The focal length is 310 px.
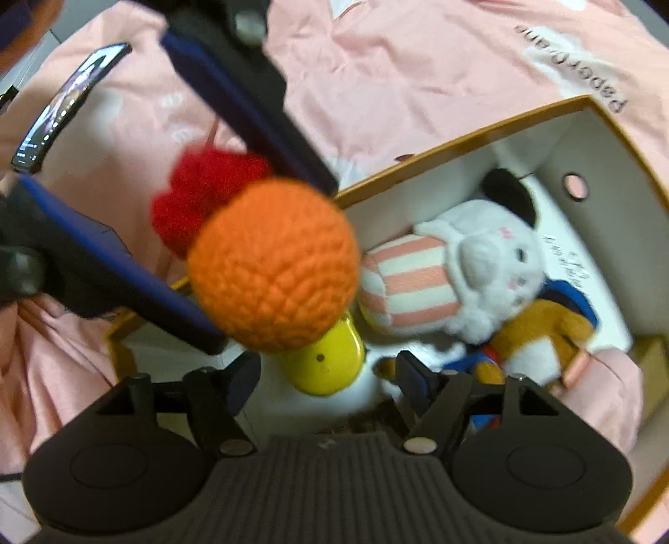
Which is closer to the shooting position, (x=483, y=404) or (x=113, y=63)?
(x=483, y=404)

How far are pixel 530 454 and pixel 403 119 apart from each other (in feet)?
0.858

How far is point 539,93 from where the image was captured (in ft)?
0.693

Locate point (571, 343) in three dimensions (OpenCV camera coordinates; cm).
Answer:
(12.0, 3.0, 12.0)

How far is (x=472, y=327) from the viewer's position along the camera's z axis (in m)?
0.143

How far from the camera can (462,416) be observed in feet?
0.236

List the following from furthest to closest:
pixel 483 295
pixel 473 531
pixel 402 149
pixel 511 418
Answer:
1. pixel 402 149
2. pixel 483 295
3. pixel 511 418
4. pixel 473 531

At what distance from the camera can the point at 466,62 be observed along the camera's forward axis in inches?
9.58

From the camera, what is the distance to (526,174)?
0.185 metres

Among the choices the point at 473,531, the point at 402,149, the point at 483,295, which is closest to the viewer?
the point at 473,531

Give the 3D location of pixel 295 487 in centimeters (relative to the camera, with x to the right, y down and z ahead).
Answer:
(-0.6, 3.5, 4.5)

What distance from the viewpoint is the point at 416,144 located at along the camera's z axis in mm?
232

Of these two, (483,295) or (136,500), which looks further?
(483,295)

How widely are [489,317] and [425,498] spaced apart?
0.119m

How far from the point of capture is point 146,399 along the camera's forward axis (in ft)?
0.230

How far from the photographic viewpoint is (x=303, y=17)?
319 millimetres

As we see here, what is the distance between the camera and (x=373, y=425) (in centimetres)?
16.8

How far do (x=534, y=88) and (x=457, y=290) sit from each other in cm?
25.0

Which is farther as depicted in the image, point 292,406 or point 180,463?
point 292,406

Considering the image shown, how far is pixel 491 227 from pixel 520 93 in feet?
0.649

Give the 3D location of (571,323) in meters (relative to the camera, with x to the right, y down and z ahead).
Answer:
(0.121, 0.020, 0.122)

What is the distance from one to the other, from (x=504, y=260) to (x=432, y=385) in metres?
0.077

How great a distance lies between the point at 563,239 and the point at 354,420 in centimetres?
19.3
